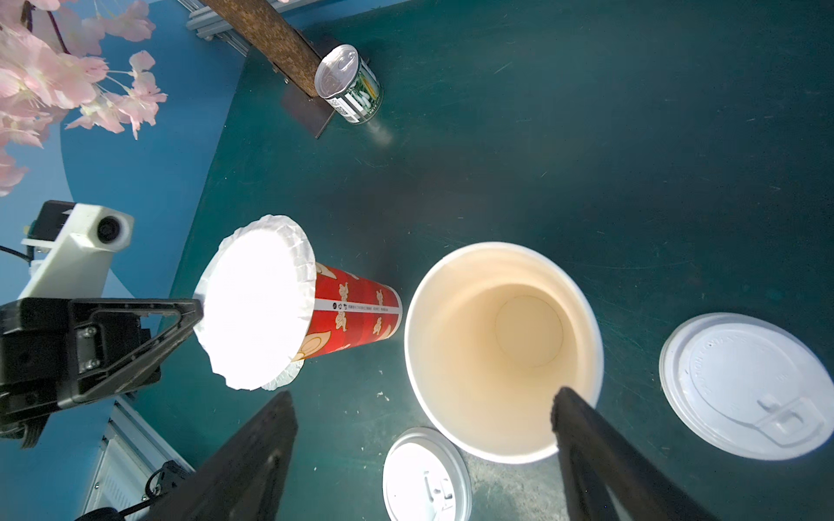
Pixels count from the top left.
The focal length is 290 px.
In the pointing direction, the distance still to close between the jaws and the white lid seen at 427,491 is 8.8 cm.
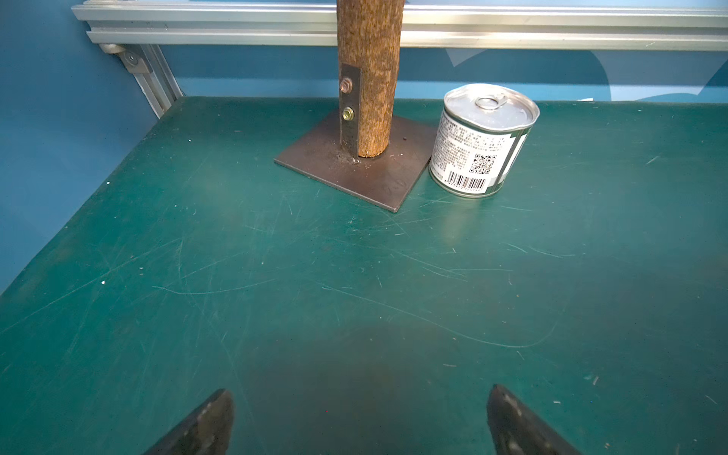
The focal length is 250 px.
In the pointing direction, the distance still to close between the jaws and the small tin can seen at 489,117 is 15.2 cm.
